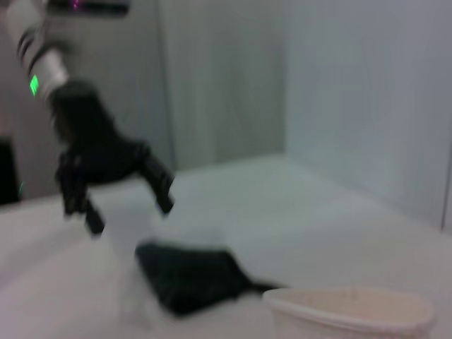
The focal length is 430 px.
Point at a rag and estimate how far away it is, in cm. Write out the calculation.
Position in the image: (190, 275)
Endpoints: (201, 309), (208, 250)
Size in the image = √((208 - 201)² + (309 - 250)²) = 59 px
True size ≈ 5.9 cm
Depth = focal length · true size / size in the image = 430 · 5.9 / 59 = 43.0 cm
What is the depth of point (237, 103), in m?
1.288
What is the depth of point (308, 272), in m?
0.468
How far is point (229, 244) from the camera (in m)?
0.536
